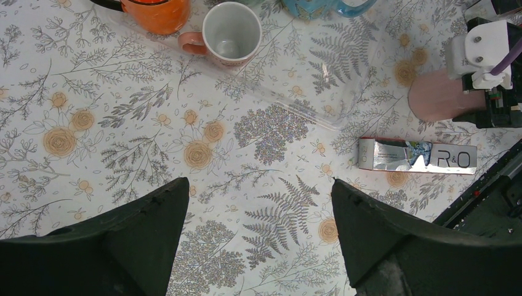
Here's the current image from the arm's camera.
TCP lateral offset to the mug near <227, 40>:
4.9 centimetres left
sensor-to-mug near <227, 40> distance:
38.8 centimetres
